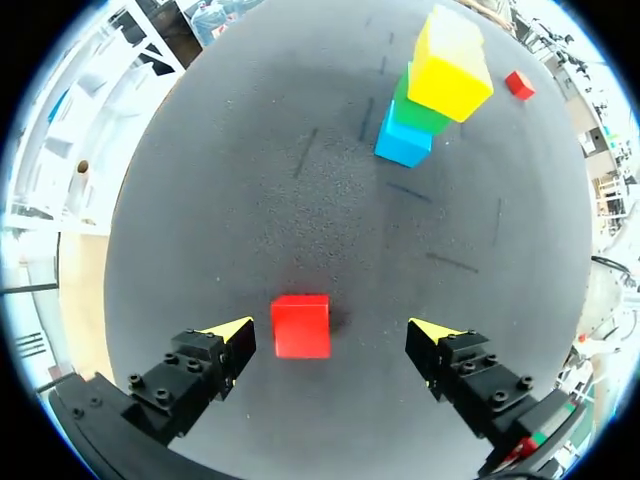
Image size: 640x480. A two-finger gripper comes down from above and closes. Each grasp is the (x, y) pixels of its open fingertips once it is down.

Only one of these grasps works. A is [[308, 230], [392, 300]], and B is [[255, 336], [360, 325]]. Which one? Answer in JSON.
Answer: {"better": "B", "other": "misses"}

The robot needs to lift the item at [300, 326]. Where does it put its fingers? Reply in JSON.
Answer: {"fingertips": [[263, 317], [346, 318]]}

